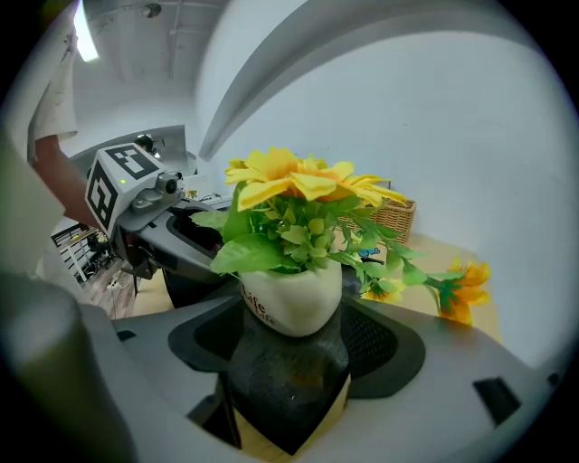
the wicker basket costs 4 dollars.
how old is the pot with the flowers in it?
i can't tell its age from the photo.
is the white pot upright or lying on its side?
it's roughly upright, maybe tilted a little.
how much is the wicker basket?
4 dollars
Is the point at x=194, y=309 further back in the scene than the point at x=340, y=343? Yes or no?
No
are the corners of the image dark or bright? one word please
dark
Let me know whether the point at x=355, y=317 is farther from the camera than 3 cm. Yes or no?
Yes
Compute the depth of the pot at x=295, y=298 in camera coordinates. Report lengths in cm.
10.1
